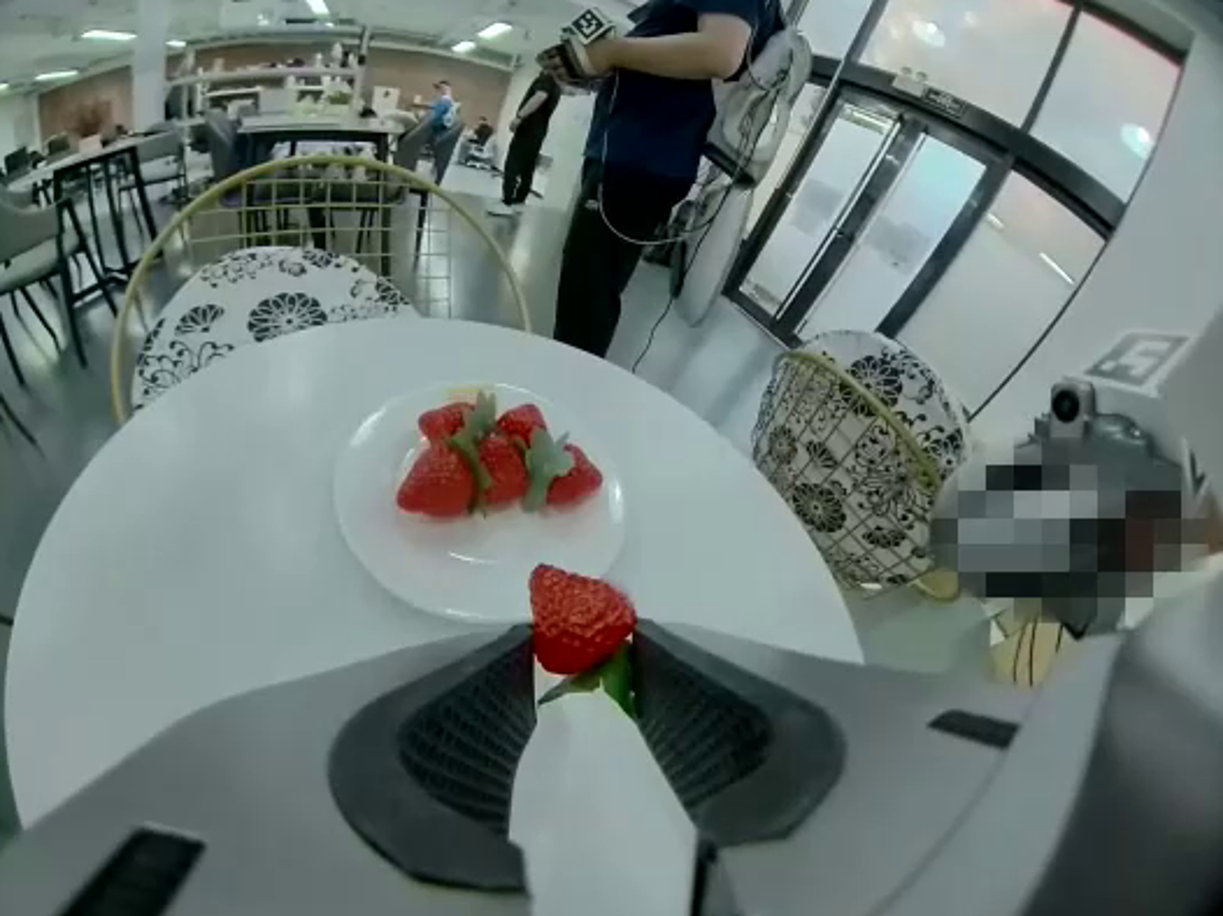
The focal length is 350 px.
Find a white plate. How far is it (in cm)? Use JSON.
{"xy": [466, 568], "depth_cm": 14.8}
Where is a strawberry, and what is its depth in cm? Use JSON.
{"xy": [580, 617], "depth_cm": 10.9}
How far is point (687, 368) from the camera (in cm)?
203.1
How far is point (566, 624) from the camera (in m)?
0.109
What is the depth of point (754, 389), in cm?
217.8
